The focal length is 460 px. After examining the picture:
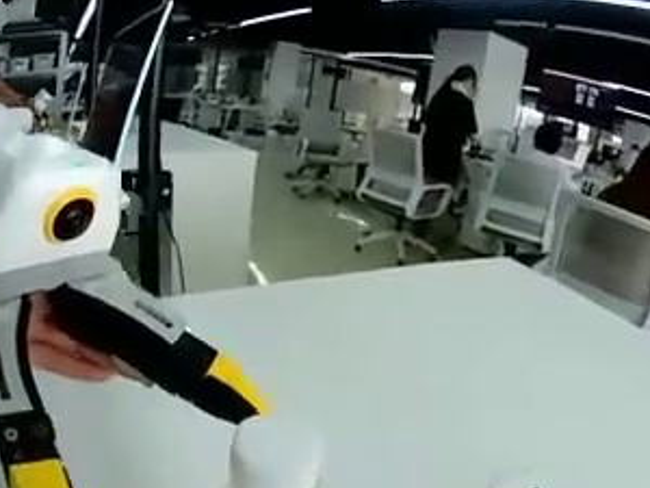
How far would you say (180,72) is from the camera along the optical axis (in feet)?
16.246

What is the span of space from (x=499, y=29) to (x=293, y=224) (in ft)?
13.060

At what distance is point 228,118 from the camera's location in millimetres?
5211

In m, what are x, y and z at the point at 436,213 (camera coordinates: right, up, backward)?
(0.776, 0.226, -3.135)

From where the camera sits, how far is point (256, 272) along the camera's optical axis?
2.733m

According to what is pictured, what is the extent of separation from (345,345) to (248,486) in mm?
413

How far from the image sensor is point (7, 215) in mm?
139

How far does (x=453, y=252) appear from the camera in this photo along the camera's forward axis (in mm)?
3220

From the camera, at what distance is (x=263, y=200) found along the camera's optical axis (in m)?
4.200

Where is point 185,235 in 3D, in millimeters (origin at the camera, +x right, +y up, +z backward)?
(-619, 52, -1970)

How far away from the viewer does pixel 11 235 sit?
0.471 feet

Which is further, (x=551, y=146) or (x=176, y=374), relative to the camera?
(x=551, y=146)

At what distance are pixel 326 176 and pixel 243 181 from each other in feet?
9.011

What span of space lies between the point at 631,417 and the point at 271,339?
0.471 meters

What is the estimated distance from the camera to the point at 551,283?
902mm

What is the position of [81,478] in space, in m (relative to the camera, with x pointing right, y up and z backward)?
(-0.198, -0.177, -0.290)

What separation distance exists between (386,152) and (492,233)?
94.5 cm

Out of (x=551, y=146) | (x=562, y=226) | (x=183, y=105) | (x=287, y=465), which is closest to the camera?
(x=287, y=465)

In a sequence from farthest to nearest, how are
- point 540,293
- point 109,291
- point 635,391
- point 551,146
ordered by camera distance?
1. point 551,146
2. point 540,293
3. point 635,391
4. point 109,291

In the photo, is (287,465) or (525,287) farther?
(525,287)

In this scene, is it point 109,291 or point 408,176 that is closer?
point 109,291

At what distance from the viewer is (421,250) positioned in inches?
131.84

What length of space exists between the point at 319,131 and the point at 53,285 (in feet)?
16.048
